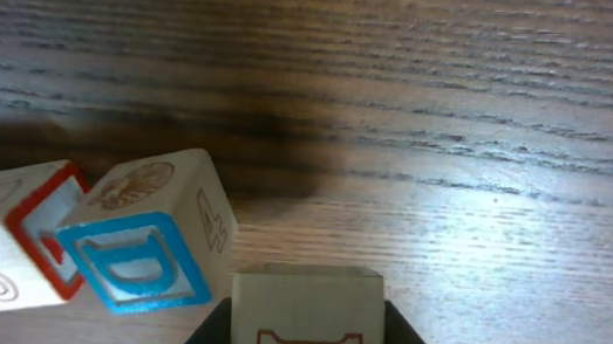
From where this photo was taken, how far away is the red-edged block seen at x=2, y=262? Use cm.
Around 8.9 centimeters
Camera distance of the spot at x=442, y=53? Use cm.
Around 9.1 centimeters
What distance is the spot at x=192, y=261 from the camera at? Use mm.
Around 84 millimeters
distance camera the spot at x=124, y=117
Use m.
Around 0.103 meters
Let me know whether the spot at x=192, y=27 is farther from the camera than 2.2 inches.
Yes
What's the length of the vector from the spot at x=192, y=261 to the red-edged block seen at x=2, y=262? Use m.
Around 0.048 meters
